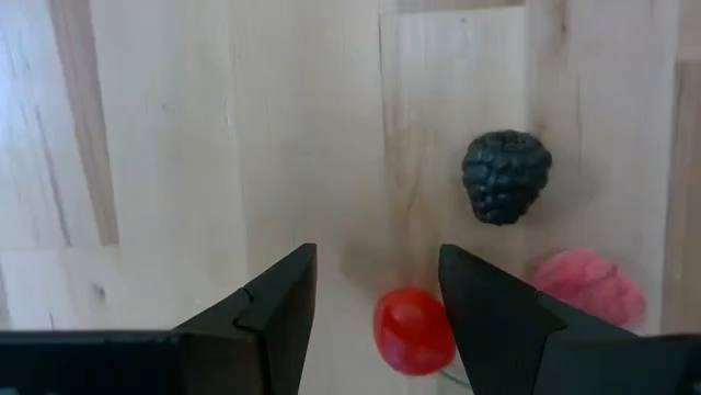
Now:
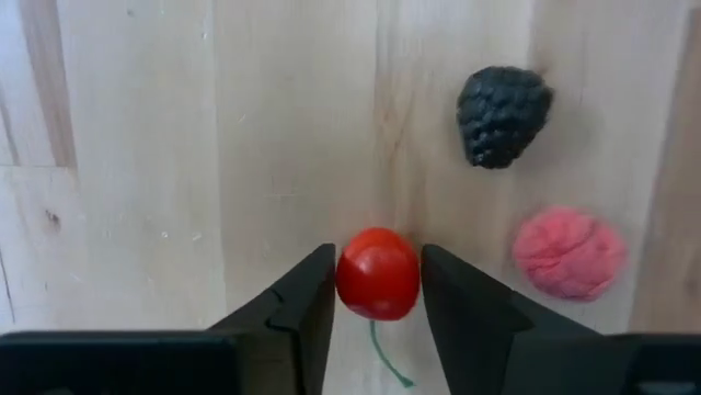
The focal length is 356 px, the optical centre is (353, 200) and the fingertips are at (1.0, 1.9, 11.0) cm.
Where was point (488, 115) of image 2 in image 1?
[491, 180]
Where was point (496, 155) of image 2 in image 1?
[503, 214]
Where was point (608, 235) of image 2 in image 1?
[625, 278]
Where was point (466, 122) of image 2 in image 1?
[471, 185]
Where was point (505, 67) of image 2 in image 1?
[503, 132]
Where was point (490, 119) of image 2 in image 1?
[493, 184]
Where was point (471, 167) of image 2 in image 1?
[481, 223]
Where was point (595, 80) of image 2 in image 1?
[592, 136]
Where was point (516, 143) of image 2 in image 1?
[520, 203]
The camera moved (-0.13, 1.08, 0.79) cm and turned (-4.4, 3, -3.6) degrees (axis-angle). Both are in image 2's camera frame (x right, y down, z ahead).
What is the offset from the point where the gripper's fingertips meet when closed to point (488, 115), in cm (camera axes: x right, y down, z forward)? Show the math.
Match in image 1: (491, 180)
Lens distortion: small
With the camera's turn undone = (491, 180) rotated by (4.4, -3, 3.6) degrees = (473, 161)
Parallax in y = 161 − 115 = 46 px
Pixels from centre = 161 − 200 = -39 px
Depth = (focal length × move down − pixels from centre × move ahead) / parallax = (356 × 1.08 − (-39) × 0.79) / 46 = (384.48 − (-30.81)) / 46 = 415.29 / 46 = 9.0 cm
Right of the camera = (x − centre x) × depth / focal length = (488 − 353) × 9.0 / 356 = 3.4 cm
Down from the camera = (y − centre y) × depth / focal length = (115 − 200) × 9.0 / 356 = -2.1 cm
From the fingertips = (right, down, depth) − fingertips = (3.4, -2.1, 9.0) − (1.0, 1.9, 11.0) = (2.4, -4.0, -2.0) cm
Is that point where the fingertips would close? no
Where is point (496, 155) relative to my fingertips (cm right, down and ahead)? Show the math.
Match in image 1: (503, 214)
Lens distortion: small
With the camera's turn undone = (503, 214) rotated by (4.4, -3, 3.6) degrees = (481, 195)
Parallax in y = 195 − 155 = 40 px
Pixels from centre = 195 − 200 = -5 px
Depth = (focal length × move down − pixels from centre × move ahead) / parallax = (356 × 1.08 − (-5) × 0.79) / 40 = (384.48 − (-3.95)) / 40 = 388.43 / 40 = 9.7 cm
Right of the camera = (x − centre x) × depth / focal length = (496 − 353) × 9.7 / 356 = 3.9 cm
Down from the camera = (y − centre y) × depth / focal length = (155 − 200) × 9.7 / 356 = -1.2 cm
From the fingertips = (right, down, depth) − fingertips = (3.9, -1.2, 9.7) − (1.0, 1.9, 11.0) = (2.9, -3.1, -1.3) cm
Is that point where the fingertips would close? no
